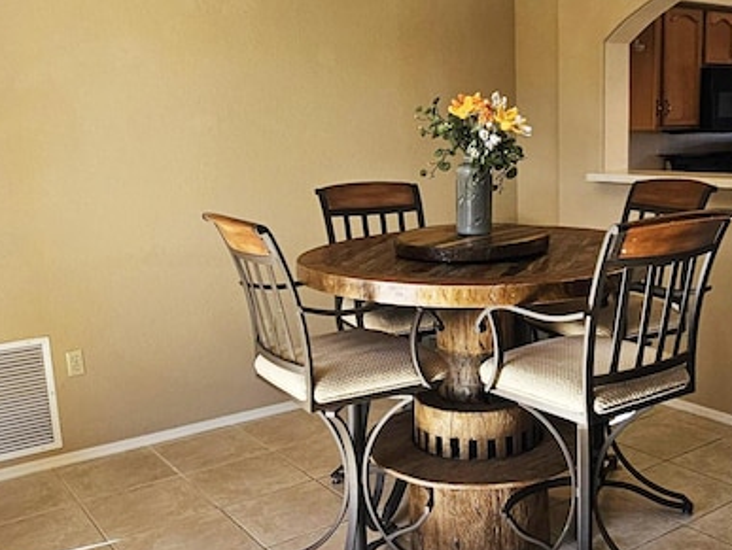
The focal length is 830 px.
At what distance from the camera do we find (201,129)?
371 centimetres

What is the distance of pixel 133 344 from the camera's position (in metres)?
3.68

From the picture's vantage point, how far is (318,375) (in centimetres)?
221

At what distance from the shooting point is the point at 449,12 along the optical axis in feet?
14.0

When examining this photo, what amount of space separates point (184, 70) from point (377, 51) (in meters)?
0.96

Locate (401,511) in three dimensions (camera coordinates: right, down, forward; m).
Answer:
(0.13, 0.84, 2.91)

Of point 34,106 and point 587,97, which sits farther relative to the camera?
point 587,97

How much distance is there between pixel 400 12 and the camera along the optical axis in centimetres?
414

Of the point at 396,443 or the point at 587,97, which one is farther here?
the point at 587,97

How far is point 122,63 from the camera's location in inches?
139

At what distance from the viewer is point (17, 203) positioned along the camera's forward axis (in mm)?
3391

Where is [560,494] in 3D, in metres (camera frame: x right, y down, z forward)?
(0.72, 0.81, 2.97)

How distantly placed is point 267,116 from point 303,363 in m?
1.95

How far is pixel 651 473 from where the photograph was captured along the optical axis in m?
3.07

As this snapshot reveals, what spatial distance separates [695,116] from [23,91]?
392 centimetres

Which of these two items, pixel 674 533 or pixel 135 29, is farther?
pixel 135 29

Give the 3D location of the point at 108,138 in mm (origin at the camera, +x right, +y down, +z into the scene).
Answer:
(-1035, -551, 3529)

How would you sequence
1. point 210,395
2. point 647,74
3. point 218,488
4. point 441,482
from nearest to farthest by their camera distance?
point 441,482
point 218,488
point 210,395
point 647,74

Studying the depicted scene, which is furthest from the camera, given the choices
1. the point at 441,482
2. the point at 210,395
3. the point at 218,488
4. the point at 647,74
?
the point at 647,74

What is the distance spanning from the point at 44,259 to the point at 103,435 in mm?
785

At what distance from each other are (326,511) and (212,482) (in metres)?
0.56

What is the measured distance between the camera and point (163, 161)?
12.0 feet

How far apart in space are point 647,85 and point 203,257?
2.93 m
